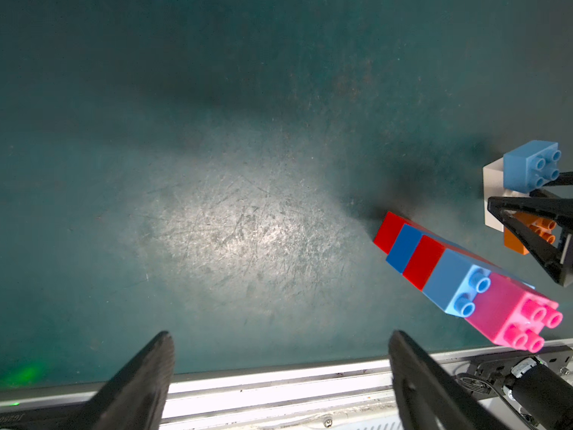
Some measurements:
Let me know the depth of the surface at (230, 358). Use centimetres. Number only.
23.8
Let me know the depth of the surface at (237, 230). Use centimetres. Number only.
19.9
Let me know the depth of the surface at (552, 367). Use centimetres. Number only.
37.9
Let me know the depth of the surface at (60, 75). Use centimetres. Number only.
14.1
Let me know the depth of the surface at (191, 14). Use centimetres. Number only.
14.8
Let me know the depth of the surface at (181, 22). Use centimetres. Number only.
14.8
